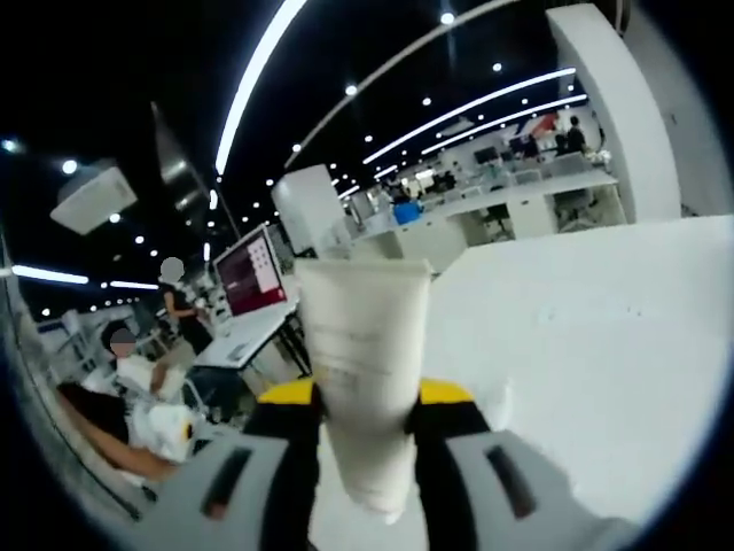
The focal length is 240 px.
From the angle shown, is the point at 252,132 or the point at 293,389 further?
the point at 252,132

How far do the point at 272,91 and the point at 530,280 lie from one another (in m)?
3.12

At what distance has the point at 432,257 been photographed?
2955 mm

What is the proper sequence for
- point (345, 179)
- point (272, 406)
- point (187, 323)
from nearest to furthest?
point (272, 406) < point (187, 323) < point (345, 179)

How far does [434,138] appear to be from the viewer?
5024 mm

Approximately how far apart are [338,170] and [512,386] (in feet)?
18.81

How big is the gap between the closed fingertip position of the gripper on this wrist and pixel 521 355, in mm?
383

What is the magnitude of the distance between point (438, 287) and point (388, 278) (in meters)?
0.80

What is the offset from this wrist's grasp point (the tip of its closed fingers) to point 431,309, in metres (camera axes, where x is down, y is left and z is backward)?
(0.055, -0.186, -0.583)

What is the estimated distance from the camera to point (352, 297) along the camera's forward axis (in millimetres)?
81

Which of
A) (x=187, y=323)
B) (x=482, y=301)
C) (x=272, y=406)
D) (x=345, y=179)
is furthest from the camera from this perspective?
(x=345, y=179)

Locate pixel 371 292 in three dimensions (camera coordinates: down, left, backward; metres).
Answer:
(0.006, -0.001, -0.078)

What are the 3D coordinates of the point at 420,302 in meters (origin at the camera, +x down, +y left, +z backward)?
(0.010, -0.018, -0.078)

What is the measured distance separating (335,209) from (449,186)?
104.04 inches

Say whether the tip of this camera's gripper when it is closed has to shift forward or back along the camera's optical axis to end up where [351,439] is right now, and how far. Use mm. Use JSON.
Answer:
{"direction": "back", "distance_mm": 41}

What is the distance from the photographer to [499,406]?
0.29 meters

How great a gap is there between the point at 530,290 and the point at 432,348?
31.5 cm

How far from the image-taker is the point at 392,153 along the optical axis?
540.1 cm

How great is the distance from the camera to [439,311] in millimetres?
673

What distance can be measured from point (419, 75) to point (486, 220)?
8.101 ft

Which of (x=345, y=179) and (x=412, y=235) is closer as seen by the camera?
(x=412, y=235)

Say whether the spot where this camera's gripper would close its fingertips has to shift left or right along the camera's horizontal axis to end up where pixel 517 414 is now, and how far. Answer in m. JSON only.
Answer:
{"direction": "right", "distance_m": 0.214}

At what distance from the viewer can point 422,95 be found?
11.078 ft

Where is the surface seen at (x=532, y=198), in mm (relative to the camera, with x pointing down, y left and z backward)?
(-690, -1519, -1744)

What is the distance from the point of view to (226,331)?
70.7 cm

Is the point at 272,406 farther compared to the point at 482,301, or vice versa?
the point at 482,301

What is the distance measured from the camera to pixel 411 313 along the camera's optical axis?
0.256ft
